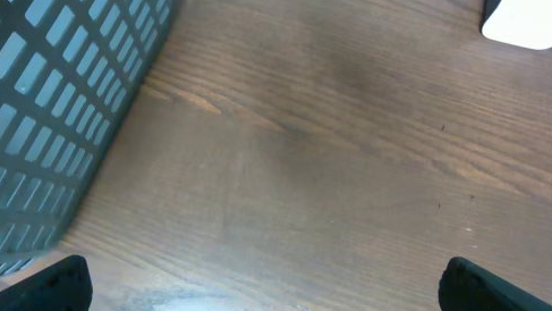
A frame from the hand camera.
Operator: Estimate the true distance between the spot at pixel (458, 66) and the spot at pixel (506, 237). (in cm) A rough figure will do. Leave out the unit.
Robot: 20
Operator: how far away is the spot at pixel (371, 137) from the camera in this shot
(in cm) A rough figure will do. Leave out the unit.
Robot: 42
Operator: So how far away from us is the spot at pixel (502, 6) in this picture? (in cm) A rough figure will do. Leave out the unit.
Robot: 41
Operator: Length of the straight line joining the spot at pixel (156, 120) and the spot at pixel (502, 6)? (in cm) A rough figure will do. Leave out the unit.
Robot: 40
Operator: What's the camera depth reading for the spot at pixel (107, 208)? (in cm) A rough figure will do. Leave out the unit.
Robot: 39
